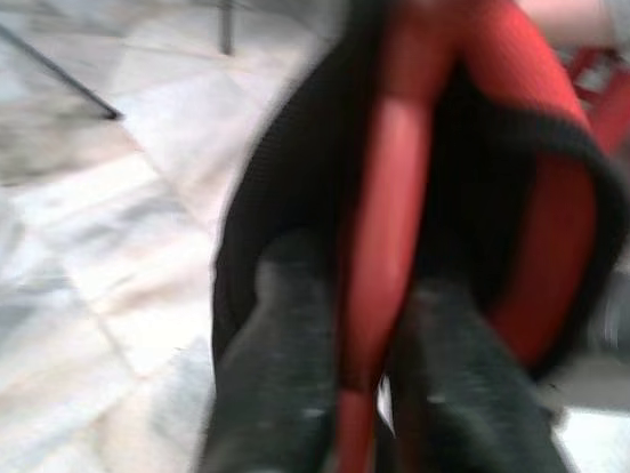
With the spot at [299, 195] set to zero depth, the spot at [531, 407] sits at -25 mm.
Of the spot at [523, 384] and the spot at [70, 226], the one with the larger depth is the spot at [70, 226].
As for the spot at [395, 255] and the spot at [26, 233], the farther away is the spot at [26, 233].
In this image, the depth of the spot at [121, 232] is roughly 979 mm.
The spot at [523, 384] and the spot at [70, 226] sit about 1072 mm from each other.
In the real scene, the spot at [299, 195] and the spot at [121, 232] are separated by 975 mm, point to point.
